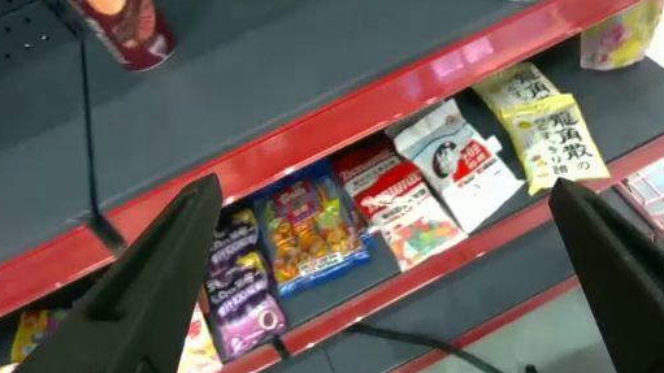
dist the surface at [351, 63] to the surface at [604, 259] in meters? Straight line: 0.322 m.
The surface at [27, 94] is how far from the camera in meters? It's about 0.514 m away.
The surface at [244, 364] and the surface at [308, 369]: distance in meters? That's roughly 0.379 m.
